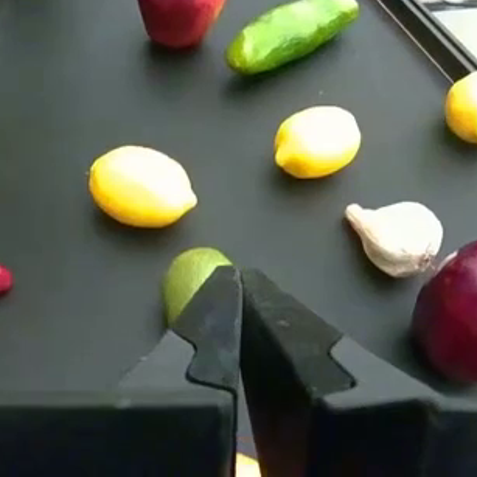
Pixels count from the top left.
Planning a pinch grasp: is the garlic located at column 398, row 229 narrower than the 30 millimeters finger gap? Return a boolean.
False
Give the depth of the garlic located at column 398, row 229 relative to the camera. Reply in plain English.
In camera coordinates, the garlic located at column 398, row 229 has a depth of 0.312 meters.
